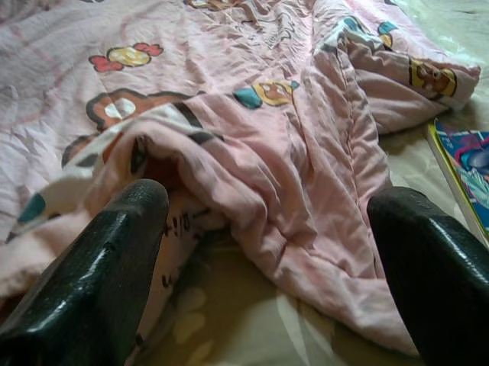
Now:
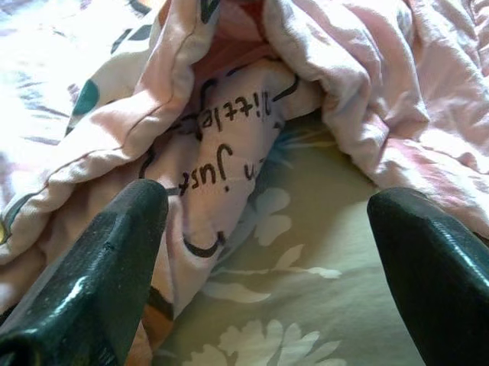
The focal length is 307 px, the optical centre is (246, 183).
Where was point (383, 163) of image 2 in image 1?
[280, 268]
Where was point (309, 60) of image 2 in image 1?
[214, 199]
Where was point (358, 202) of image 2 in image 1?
[260, 302]
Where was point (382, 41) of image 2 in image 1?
[279, 173]
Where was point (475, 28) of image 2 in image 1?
[351, 161]
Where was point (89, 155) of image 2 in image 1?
[26, 270]
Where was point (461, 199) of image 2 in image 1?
[336, 300]
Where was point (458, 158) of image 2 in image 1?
[337, 264]
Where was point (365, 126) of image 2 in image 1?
[265, 239]
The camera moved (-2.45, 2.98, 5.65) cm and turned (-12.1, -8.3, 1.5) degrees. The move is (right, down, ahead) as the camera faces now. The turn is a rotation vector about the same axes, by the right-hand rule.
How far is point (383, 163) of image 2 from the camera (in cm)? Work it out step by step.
Match in image 1: (280, 268)
Lens distortion: small
With the camera's turn undone = (280, 268) rotated by (12.1, 8.3, -1.5) degrees = (326, 201)
Parallax in x = 326 - 383 = -57 px
Pixels from centre = 326 - 246 = 80 px
Depth = (focal length * move right - pixels from centre * move ahead) / parallax = (307 * (-2.45) - 80 * 5.65) / (-57) = (-752.15 - 452) / (-57) = -1204.15 / (-57) = 21.1 cm
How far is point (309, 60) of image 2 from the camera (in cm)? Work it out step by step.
Match in image 1: (214, 199)
Lens distortion: small
With the camera's turn undone = (214, 199) rotated by (12.1, 8.3, -1.5) degrees = (258, 134)
Parallax in y = 134 - 60 = 74 px
Pixels from centre = 134 - 183 = -49 px
Depth = (focal length * move down - pixels from centre * move ahead) / parallax = (307 * 2.98 - (-49) * 5.65) / 74 = (914.86 - (-276.85)) / 74 = 1191.71 / 74 = 16.1 cm
